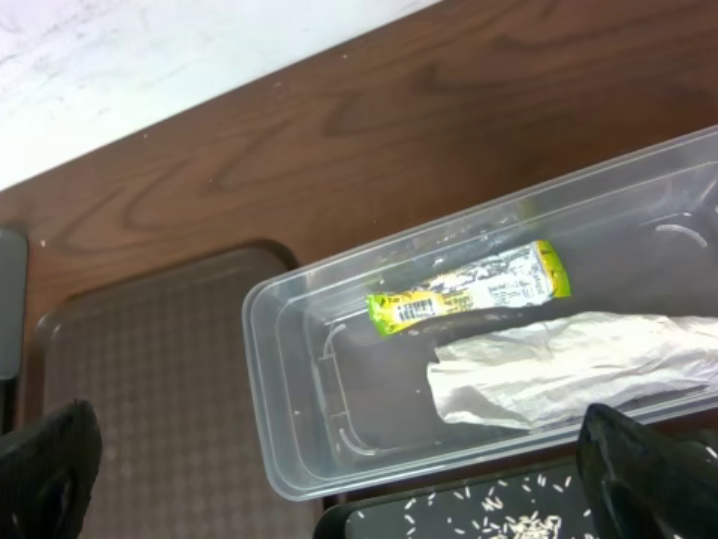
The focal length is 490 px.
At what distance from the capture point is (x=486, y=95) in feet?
1.38

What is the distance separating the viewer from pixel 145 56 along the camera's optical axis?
44.2 cm

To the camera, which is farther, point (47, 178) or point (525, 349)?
point (47, 178)

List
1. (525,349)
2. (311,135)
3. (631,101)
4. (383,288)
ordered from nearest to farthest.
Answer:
(525,349) → (383,288) → (631,101) → (311,135)

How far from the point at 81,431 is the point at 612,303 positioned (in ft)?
1.12

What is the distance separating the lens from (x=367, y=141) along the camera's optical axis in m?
0.44

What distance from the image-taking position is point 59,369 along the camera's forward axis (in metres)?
0.47

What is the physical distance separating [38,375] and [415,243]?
415 mm

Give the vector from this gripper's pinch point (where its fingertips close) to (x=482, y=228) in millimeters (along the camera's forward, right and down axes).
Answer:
(227, 86, -61)

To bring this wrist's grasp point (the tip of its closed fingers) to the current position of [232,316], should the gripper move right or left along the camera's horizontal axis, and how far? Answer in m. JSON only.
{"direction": "left", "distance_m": 0.108}

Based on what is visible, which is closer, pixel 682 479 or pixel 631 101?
pixel 682 479

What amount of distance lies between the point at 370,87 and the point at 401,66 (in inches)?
1.35

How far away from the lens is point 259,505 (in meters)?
0.38

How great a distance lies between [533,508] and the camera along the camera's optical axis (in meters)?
0.33

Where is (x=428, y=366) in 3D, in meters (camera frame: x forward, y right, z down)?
(0.347, 0.049, 0.068)

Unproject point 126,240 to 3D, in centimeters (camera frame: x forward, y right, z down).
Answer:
(49.1, -24.2, -3.0)

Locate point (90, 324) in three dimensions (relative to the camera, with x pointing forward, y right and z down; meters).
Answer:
(0.473, -0.270, 0.055)

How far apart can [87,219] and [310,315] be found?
0.31 m

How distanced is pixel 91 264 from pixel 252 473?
28.2cm

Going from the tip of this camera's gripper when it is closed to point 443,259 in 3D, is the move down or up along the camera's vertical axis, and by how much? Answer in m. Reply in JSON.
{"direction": "up", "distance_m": 0.041}

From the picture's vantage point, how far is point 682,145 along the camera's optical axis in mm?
274

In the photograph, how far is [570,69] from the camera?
40.6cm

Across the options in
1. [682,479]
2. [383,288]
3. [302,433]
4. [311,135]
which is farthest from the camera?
[311,135]

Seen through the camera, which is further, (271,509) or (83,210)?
(83,210)

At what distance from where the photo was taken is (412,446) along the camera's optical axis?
0.35 meters

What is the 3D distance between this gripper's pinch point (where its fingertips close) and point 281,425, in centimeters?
21.1

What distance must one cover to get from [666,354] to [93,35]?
1.658 ft
